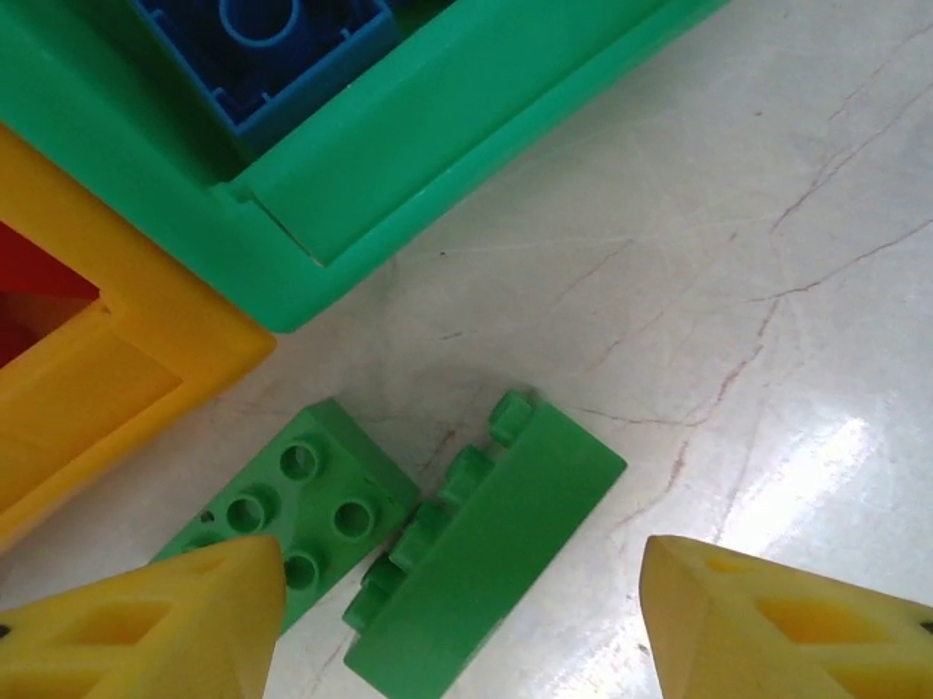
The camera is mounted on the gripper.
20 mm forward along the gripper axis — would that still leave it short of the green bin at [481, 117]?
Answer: Yes.
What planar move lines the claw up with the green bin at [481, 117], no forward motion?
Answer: Right: 3 mm; up: 66 mm.
